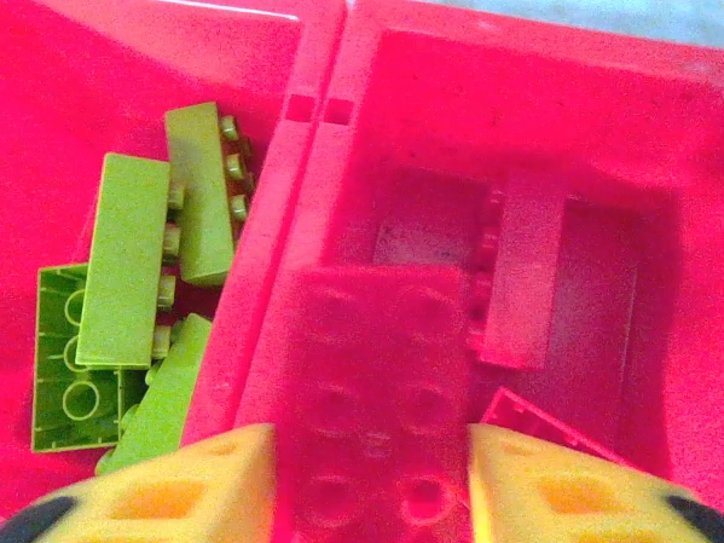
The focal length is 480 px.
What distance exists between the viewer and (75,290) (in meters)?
0.174

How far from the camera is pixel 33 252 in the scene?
0.176 metres

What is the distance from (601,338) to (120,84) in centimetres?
20.0

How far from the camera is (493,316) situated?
0.480 feet

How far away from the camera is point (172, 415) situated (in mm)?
148

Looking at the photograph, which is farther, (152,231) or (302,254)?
(152,231)

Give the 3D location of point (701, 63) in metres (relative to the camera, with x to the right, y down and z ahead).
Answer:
(0.081, -0.049, 0.111)

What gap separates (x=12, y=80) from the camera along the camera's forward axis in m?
0.158

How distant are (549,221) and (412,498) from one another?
0.101 meters

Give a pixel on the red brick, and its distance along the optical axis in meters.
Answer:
[368, 348], 0.087 meters

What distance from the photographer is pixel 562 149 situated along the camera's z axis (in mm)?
148

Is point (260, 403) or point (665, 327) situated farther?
point (665, 327)

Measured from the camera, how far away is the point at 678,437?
0.126 m

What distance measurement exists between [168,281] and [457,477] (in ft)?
0.344

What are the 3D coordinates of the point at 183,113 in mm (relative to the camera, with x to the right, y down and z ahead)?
(-64, -57, 170)

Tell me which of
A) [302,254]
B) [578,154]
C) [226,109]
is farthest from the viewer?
[226,109]

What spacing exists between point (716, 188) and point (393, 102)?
9.8 cm

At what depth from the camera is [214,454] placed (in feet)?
0.256
